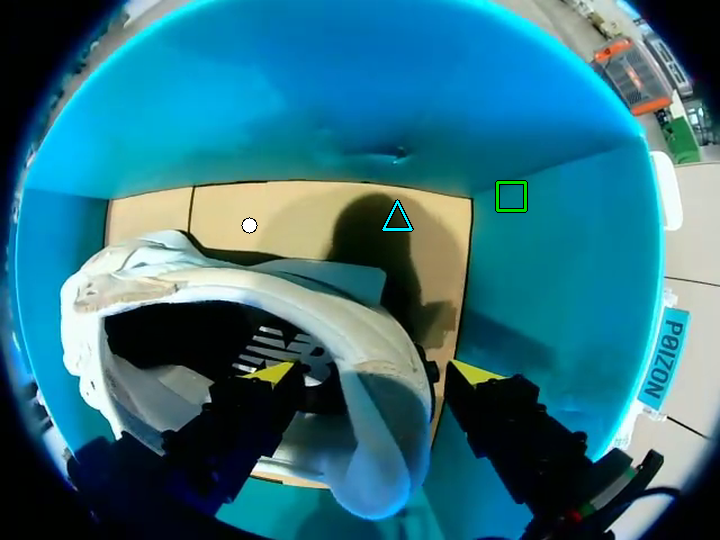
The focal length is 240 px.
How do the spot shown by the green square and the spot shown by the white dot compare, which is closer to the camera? Looking at the spot shown by the green square and the spot shown by the white dot, what sits nearer the lens is the spot shown by the green square.
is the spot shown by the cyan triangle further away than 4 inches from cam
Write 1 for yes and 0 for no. 1
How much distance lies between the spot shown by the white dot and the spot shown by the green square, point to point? The estimated distance from the spot shown by the green square to the spot shown by the white dot is 6.5 inches.
